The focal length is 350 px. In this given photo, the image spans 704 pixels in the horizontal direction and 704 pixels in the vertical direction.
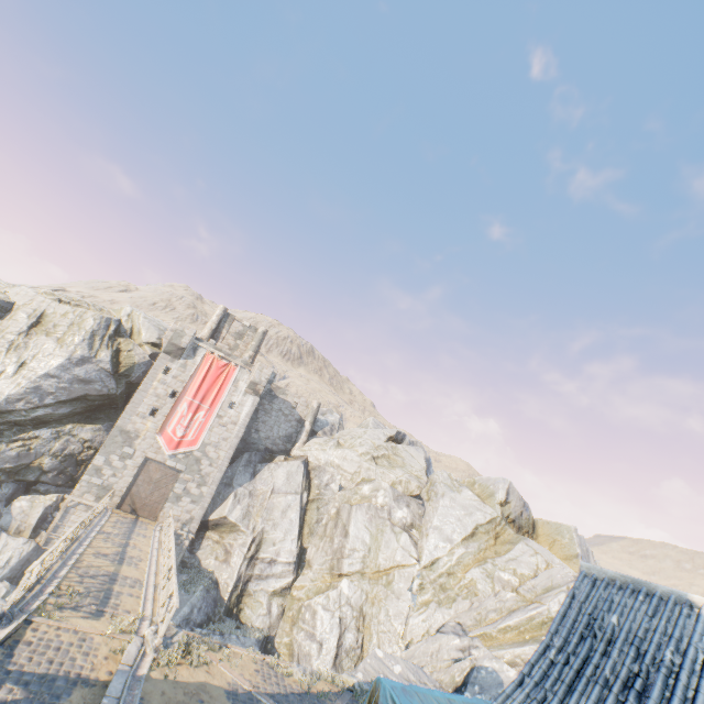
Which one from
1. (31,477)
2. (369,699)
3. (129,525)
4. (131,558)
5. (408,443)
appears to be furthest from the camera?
(408,443)

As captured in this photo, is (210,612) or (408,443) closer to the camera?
(210,612)

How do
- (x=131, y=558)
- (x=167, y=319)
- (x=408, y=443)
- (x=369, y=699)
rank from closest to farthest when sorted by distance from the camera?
1. (x=369, y=699)
2. (x=131, y=558)
3. (x=408, y=443)
4. (x=167, y=319)

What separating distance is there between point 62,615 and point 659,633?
1503 centimetres

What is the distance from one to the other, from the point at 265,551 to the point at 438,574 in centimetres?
1329

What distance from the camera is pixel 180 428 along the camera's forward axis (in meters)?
28.7

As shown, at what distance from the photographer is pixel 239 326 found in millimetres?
38156

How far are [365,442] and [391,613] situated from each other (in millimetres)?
15648

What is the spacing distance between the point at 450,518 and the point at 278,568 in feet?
44.8

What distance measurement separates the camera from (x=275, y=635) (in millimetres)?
24297

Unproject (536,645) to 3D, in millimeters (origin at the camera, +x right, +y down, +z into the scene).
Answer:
(8653, 13767, 16531)

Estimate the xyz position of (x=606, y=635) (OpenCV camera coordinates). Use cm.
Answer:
(377, 419, 521)

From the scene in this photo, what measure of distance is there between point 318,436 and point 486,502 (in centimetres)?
1702

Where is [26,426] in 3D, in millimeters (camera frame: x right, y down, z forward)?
(-23028, 5260, 24938)

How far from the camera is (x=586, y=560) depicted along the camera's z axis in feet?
92.5

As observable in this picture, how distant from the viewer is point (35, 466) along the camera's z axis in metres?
25.1

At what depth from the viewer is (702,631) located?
15.5 ft

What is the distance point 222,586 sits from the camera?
84.4 ft

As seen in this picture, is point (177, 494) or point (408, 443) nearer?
point (177, 494)

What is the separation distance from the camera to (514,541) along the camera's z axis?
25484 millimetres

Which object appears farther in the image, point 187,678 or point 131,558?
point 131,558

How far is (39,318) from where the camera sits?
2828 centimetres

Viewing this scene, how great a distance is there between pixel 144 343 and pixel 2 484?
1357cm
